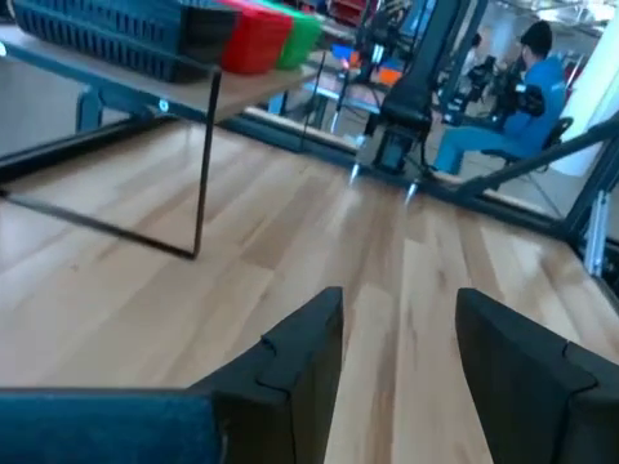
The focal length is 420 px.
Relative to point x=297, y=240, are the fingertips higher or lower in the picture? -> Lower.
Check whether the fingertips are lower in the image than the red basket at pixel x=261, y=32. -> Yes.
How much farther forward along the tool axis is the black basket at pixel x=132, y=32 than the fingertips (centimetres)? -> 25.5 cm.
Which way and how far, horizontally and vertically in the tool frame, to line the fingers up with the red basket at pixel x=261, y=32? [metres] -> Left by 0.129 m and up by 0.109 m.
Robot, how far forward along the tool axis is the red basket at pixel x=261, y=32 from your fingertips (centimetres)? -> 40.2 cm.
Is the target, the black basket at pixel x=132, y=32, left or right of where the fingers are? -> Left.
